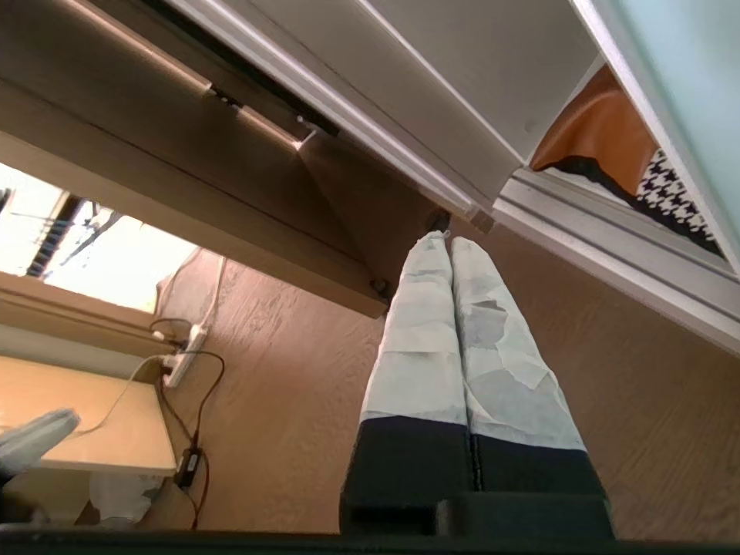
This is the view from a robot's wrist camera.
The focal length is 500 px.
Q: Of the two, pixel <574, 82> and pixel <117, 363>, which one is farther back? Tell me briefly.
A: Comparing pixel <574, 82> with pixel <117, 363>, the object at greater depth is pixel <117, 363>.
Q: Of the two, pixel <94, 272> and pixel <719, 24>, which one is farther back? Tell me briefly.
A: Comparing pixel <94, 272> with pixel <719, 24>, the object at greater depth is pixel <94, 272>.
Q: Of the two, pixel <239, 100> and pixel <372, 203>, which one is farther back? Tell me briefly.
A: Comparing pixel <239, 100> with pixel <372, 203>, the object at greater depth is pixel <239, 100>.
Q: Tell me how far into the scene pixel <63, 301> sits, measured from the camera. (Unit: feet) Tell me briefly.
A: The distance from the camera to pixel <63, 301> is 5.5 ft.
